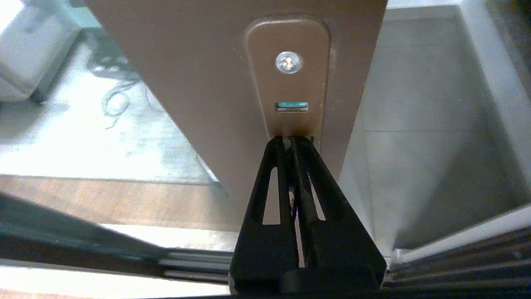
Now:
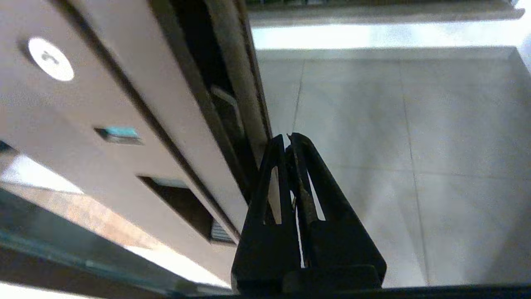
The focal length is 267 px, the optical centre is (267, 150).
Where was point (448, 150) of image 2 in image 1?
[395, 108]
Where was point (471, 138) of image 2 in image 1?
[415, 97]
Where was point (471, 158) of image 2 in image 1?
[414, 114]
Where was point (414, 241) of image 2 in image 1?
[361, 193]
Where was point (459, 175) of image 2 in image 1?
[403, 131]
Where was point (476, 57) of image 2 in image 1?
[424, 17]
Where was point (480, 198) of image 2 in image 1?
[419, 151]
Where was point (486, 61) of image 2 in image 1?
[433, 21]
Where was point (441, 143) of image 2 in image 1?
[388, 102]
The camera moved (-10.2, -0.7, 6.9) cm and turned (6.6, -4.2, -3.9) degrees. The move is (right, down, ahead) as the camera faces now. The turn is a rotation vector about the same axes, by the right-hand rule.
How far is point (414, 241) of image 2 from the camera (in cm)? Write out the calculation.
Same point in image 1: (361, 193)
Lens distortion: small
Corrected for the turn = (361, 193) rotated by (-6.6, 4.2, 3.9) degrees = (382, 234)
Disparity in x = 382 - 414 = -32 px
Pixels from centre = 382 - 267 = 115 px
Depth = (focal length × move right - pixels from centre × move ahead) / disparity = (267 × (-10.2) - 115 × 6.9) / (-32) = (-2723.4 - 793.5) / (-32) = -3516.9 / (-32) = 109.9 cm
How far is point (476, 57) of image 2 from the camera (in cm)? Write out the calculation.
Same point in image 1: (424, 17)
Lens distortion: small
Corrected for the turn = (424, 17) rotated by (-6.6, 4.2, 3.9) degrees = (451, 60)
Disparity in x = 451 - 476 = -25 px
Pixels from centre = 451 - 267 = 184 px
Depth = (focal length × move right - pixels from centre × move ahead) / disparity = (267 × (-10.2) - 184 × 6.9) / (-25) = (-2723.4 - 1269.6) / (-25) = -3993 / (-25) = 159.7 cm
